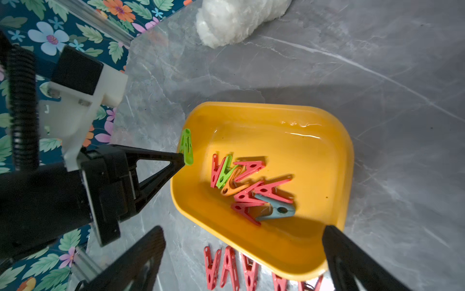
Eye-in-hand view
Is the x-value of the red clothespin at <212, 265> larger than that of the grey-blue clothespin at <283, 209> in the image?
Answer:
no
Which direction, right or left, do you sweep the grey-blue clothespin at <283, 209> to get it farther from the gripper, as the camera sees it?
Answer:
right
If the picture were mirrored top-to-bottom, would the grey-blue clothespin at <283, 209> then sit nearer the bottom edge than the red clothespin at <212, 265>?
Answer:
yes
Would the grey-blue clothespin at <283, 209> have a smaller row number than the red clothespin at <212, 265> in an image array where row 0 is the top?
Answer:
yes
